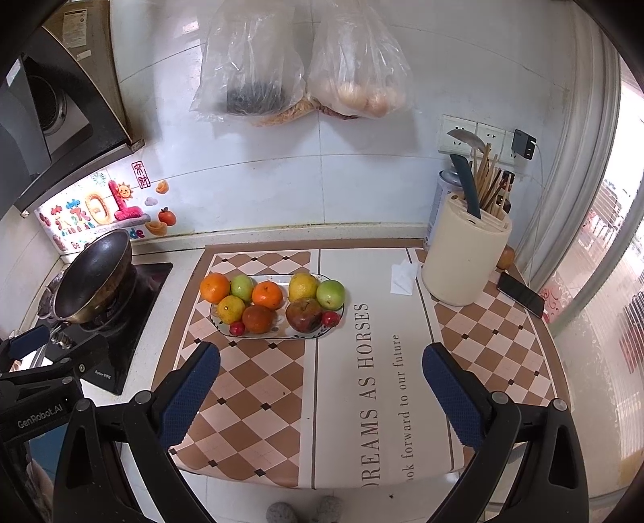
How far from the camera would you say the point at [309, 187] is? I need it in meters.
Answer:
around 0.559 m
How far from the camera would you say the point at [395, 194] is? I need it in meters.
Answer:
around 0.567 m
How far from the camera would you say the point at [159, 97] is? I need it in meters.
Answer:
around 0.356 m
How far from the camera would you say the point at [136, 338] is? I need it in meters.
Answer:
around 0.462 m
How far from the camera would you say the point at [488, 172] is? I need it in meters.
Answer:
around 0.345 m
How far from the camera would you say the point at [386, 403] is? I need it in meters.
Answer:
around 0.369 m
